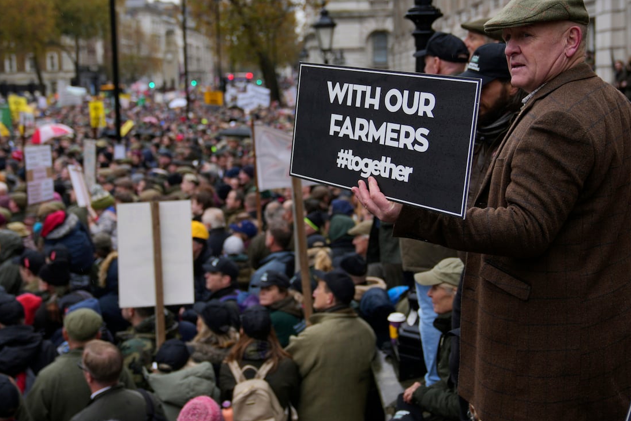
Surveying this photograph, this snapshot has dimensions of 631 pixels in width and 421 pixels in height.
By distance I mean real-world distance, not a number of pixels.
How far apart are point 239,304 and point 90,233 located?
4.42 m

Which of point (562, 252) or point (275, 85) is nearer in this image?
point (562, 252)

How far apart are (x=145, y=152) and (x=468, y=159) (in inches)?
695

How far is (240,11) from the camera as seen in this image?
44.5 metres

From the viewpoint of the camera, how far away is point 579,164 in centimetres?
223

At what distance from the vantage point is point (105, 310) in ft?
24.0

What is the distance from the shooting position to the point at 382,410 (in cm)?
565

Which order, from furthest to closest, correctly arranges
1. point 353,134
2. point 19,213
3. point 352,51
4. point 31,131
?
point 352,51
point 31,131
point 19,213
point 353,134

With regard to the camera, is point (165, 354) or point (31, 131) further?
point (31, 131)

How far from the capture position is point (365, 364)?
523cm

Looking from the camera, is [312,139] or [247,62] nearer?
[312,139]

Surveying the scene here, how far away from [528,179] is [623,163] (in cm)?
30

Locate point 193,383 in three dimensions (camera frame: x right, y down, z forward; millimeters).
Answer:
(-740, 1047, 5058)

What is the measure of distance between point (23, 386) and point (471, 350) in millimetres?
3783

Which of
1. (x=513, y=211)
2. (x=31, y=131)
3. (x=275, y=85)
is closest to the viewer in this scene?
(x=513, y=211)

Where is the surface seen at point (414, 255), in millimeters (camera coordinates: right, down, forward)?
(596, 269, 5029)

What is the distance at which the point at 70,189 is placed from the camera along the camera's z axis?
1463 centimetres

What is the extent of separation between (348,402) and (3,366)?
2.23 metres

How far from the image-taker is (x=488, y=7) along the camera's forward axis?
31.4 meters

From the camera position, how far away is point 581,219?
2295 millimetres

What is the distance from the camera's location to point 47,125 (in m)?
19.1

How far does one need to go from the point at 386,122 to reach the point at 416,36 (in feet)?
11.7

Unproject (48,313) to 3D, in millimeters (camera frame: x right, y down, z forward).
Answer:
(-2121, 816, 6574)
